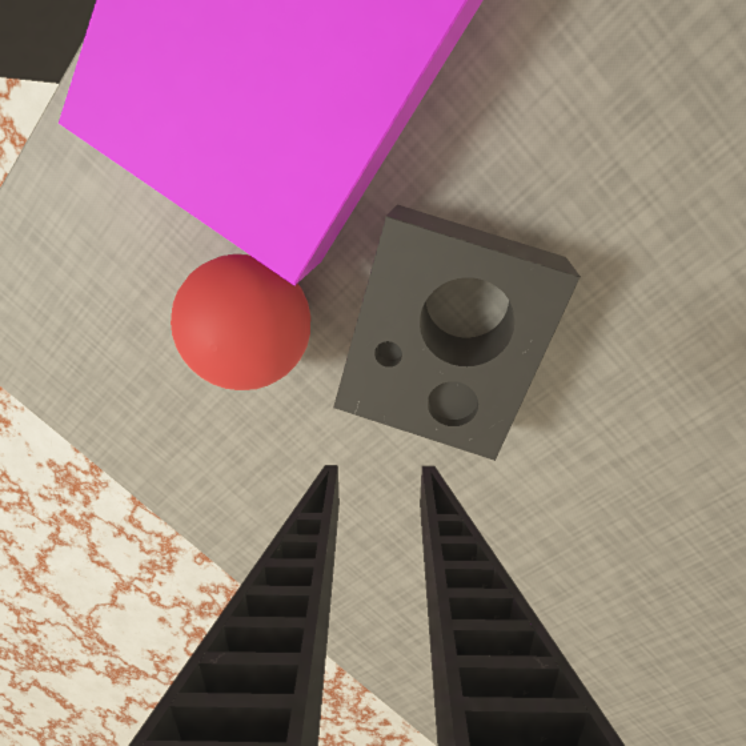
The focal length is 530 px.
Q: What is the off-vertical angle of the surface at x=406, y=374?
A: 90°
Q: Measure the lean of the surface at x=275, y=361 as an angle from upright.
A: 39°
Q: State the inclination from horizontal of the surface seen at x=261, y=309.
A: 48°
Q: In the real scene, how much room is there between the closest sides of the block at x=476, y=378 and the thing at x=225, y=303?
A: 0.9 inches
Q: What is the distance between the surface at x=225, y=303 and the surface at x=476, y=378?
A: 5.2 inches
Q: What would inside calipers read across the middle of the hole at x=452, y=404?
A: 1.1 inches
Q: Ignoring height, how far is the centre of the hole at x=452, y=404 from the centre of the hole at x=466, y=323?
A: 1.8 inches
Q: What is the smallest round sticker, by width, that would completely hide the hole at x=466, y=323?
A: 1.8 inches
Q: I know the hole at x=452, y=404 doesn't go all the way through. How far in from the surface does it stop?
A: 0.3 inches
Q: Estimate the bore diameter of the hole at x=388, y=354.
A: 0.6 inches
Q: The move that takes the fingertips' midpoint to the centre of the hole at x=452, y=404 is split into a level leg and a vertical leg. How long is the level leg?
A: 1.6 inches
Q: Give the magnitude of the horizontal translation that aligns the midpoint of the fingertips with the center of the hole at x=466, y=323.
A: 1.0 inches
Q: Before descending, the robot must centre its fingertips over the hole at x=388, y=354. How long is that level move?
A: 0.7 inches
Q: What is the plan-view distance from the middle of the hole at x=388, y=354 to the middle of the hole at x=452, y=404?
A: 1.7 inches
